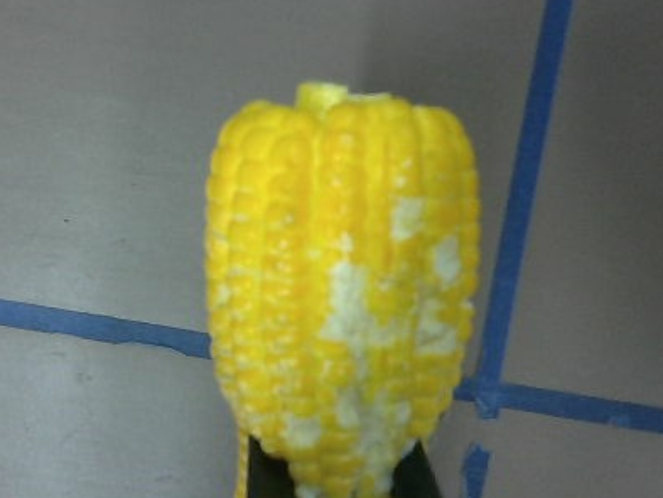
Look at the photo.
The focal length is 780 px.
1. What is the depth separation between the spot at pixel 400,257 and the spot at pixel 179,485, the farther of the two?
0.185 metres
2. Tell me the distance from the viewpoint to the spot at pixel 581,58.
0.303 metres
3. Say the depth of the spot at pixel 324,419.
0.133 metres
4. So how far is the spot at pixel 400,257 from the spot at pixel 581,58?
0.208 metres
5. What is the direct line distance between the spot at pixel 179,485 and the spot at pixel 324,419?
0.200 metres
6. Looking at this photo, what's the depth of the spot at pixel 22,473?
0.308 metres
